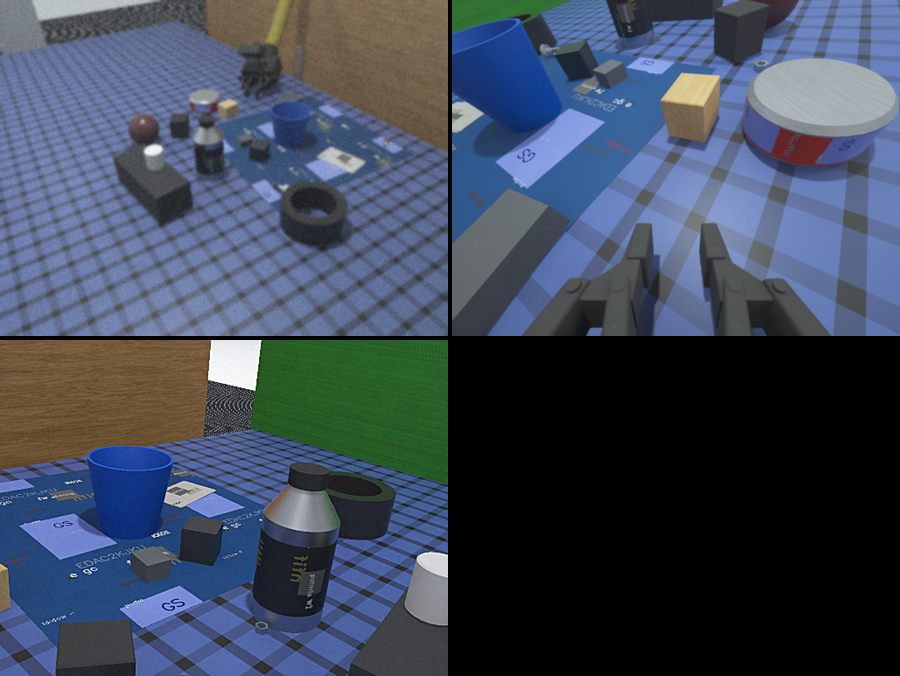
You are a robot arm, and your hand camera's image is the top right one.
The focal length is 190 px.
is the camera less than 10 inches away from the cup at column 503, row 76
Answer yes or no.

yes

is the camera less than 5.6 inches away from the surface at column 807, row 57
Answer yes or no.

no

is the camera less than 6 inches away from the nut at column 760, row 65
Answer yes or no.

no

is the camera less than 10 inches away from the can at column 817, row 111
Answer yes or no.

yes

